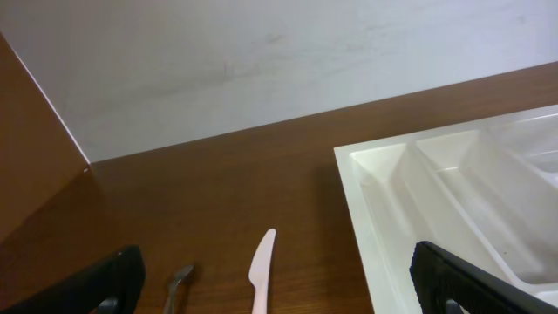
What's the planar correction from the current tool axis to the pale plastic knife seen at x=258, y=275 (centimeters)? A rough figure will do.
2 cm left, then 16 cm down
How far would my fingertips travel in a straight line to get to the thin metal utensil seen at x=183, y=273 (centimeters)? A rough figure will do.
~26 cm
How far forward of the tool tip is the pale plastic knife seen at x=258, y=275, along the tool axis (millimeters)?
~137 mm
